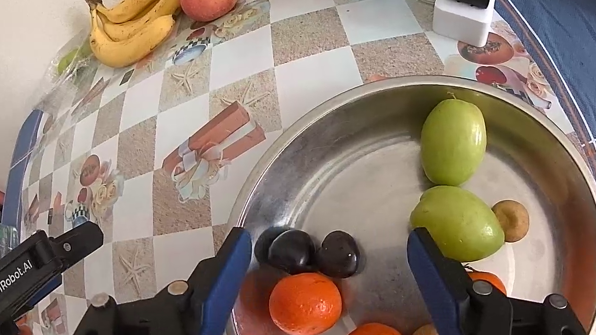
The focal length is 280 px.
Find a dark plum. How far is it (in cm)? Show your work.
Pixel: (291, 252)
Edge pixels: (268, 248), (314, 253)
Span in the image = √((314 - 268)² + (253 - 248)²) = 46 px
Actual span ≈ 2.6 cm
Depth = focal length × actual span / span in the image = 280 × 2.6 / 46 = 15.8 cm
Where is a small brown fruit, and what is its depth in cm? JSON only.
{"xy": [511, 213], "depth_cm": 13.0}
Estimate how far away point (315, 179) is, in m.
0.18
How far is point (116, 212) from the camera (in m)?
0.22
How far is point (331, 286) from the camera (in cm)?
13.7
